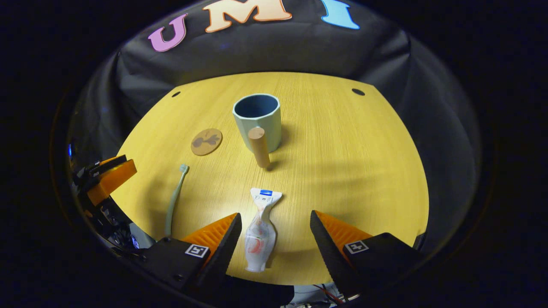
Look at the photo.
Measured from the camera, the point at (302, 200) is 7.5 in away.
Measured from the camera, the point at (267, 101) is 8.2 in away.
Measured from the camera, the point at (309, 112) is 11.6 in away.
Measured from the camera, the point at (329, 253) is 2.8 in away.
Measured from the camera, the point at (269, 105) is 8.3 in away.
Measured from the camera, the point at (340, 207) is 6.9 in away.
